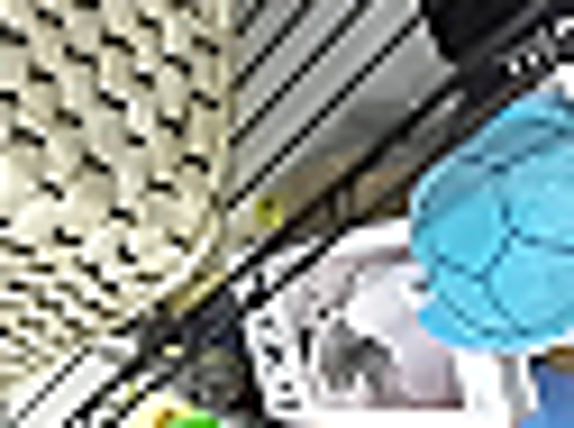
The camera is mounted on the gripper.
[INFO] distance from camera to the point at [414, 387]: 0.651 m.
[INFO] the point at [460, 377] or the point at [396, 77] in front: The point at [460, 377].
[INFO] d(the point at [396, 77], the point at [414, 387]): 0.288 m.
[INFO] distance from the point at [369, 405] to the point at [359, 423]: 0.022 m.
